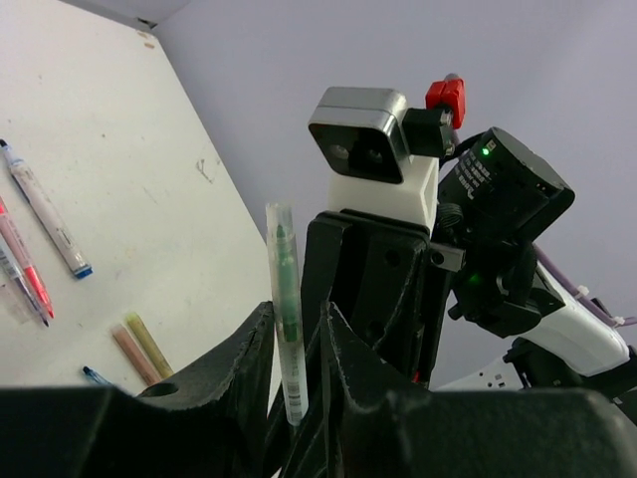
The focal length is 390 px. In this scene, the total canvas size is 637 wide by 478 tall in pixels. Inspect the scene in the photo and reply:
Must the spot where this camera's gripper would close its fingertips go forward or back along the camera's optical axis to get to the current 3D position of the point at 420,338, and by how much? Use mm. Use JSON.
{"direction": "forward", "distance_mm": 44}

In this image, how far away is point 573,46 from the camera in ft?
2.126

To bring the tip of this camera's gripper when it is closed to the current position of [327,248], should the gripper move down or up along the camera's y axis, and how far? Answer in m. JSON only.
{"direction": "up", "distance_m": 0.021}

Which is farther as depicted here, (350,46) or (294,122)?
(294,122)

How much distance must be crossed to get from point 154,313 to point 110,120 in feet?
0.848

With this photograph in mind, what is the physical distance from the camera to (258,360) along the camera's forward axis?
0.359ft

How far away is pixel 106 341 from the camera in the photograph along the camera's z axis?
36.0cm

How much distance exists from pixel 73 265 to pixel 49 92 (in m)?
0.208

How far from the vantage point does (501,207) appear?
224 mm

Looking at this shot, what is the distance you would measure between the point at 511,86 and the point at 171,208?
606 millimetres

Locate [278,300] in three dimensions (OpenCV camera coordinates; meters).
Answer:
(-0.016, 0.020, 0.132)

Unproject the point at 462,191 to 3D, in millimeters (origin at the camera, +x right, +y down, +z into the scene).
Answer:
(83, -30, 233)

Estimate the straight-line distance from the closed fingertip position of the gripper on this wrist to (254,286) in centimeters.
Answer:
54.2

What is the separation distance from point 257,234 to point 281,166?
0.146 meters

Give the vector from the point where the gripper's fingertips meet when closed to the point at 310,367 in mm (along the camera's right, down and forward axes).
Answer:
(2, 31, 24)

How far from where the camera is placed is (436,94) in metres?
0.171

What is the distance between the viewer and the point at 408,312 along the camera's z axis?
178mm

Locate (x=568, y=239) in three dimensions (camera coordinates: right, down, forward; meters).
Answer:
(0.463, -0.005, 0.729)

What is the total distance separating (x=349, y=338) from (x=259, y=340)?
27 mm

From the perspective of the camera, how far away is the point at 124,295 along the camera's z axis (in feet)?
1.325

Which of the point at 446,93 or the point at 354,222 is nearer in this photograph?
the point at 446,93

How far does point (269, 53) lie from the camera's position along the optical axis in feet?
2.404

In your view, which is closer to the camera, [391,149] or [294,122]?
[391,149]

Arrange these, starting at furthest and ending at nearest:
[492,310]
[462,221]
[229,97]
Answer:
1. [229,97]
2. [492,310]
3. [462,221]

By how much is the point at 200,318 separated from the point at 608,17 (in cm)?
79.0

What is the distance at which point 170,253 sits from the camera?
1.643 ft

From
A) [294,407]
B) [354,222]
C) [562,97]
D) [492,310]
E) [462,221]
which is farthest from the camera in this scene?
[562,97]
